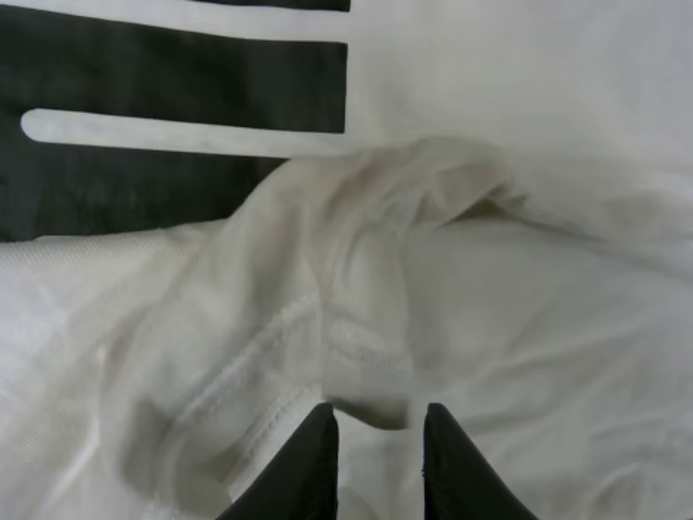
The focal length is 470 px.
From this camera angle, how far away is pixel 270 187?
4.57 inches

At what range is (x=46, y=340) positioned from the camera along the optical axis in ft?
0.371

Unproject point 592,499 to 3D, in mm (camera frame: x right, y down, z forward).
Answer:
(82, 80, 148)

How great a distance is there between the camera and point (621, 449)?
149 mm

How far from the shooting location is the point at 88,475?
4.61 inches

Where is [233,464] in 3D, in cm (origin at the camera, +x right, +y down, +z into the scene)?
(-2.9, 5.3, 12.4)

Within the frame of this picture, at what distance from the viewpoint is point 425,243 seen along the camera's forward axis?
0.431ft

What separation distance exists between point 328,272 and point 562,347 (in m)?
0.080

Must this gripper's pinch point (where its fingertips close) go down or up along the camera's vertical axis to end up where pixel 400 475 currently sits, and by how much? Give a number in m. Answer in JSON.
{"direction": "down", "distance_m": 0.028}

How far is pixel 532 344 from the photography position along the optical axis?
141mm

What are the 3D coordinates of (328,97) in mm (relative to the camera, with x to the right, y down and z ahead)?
(-5, -43, 125)

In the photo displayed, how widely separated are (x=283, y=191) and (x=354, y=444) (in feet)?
0.234

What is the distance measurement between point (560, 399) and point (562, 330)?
0.074 feet

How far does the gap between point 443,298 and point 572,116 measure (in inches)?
2.72

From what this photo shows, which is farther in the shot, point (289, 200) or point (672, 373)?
point (672, 373)

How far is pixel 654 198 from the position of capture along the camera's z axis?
0.477 feet

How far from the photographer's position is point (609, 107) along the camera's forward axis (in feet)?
0.460

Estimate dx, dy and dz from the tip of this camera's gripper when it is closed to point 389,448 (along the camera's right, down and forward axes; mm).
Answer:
(5, 19, 36)

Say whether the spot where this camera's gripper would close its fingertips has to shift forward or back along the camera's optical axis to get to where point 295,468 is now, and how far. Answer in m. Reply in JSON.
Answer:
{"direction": "back", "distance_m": 0.027}

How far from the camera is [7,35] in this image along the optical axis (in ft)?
0.362

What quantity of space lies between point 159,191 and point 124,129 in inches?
0.65

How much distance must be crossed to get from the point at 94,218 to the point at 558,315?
0.132 m

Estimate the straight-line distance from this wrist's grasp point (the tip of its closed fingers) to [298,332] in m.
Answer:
0.035

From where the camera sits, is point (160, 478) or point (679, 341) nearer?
point (160, 478)

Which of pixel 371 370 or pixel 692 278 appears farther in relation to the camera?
pixel 692 278
